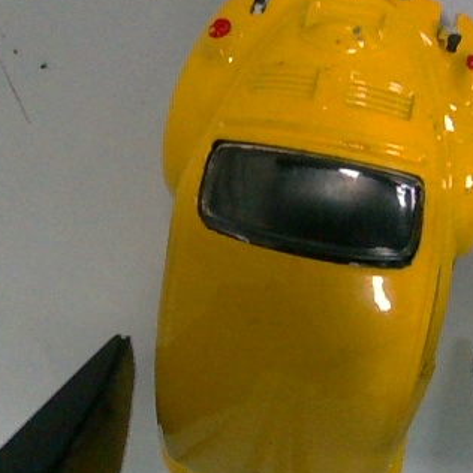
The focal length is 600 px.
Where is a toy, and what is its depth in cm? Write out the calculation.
Position in the image: (316, 294)
Edge pixels: (171, 218), (451, 278)
Apparent size = sqrt((451 - 171)^2 + (278 - 218)^2) = 286 px
Real size ≈ 3.7 cm
Depth = focal length * real size / apparent size = 600 * 3.7 / 286 = 7.8 cm
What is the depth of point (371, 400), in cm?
7.5
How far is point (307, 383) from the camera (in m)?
0.076
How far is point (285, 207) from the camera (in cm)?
7.2
